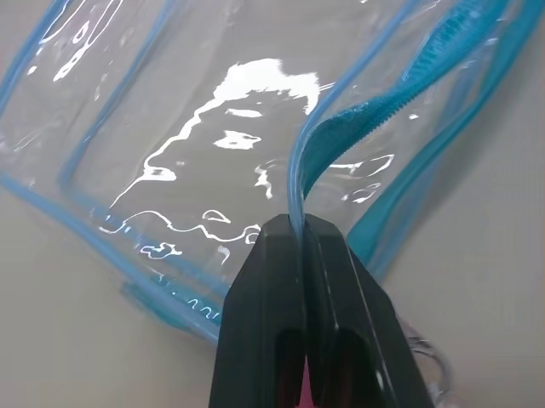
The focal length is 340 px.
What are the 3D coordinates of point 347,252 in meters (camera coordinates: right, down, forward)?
(0.016, 0.010, 0.071)

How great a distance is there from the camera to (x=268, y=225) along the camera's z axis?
80 mm

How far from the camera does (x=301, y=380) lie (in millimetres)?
63

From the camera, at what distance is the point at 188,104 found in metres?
0.171

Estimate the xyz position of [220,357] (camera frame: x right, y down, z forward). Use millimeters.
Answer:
(-9, 26, 58)

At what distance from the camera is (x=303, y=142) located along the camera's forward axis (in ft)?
0.294

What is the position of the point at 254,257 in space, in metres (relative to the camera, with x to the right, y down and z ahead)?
(-0.004, 0.011, 0.072)

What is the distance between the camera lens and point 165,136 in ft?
0.559

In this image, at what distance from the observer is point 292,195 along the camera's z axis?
8.6 cm

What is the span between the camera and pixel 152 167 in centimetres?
16.9

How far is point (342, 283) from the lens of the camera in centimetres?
6.4

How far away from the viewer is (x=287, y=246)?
0.073 m
